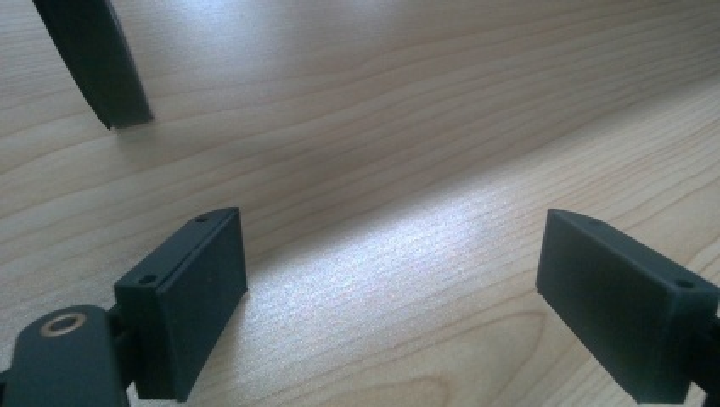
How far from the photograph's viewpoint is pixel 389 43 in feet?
0.588

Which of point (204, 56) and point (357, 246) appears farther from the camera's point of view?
point (204, 56)

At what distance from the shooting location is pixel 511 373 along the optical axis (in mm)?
103

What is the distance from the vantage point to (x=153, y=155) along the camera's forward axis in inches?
4.81

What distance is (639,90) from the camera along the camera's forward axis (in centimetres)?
19.5

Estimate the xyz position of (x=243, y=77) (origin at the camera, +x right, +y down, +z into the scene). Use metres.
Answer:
(-0.047, -0.052, 0.150)

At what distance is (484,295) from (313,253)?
2.17 inches

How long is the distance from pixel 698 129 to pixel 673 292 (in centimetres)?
18.0

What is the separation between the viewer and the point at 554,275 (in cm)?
8.9

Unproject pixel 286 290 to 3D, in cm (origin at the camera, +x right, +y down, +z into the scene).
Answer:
(-2.1, 2.5, 10.6)

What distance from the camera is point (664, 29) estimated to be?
240 millimetres

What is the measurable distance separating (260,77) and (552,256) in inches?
4.94

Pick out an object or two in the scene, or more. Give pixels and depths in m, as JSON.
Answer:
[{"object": "black shelf leg", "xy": [94, 58], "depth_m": 0.101}]

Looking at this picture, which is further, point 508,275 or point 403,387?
point 508,275

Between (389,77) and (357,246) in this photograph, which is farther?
(389,77)

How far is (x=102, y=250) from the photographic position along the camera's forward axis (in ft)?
0.337

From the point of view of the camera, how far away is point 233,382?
0.299 ft

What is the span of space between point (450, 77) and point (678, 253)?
116mm
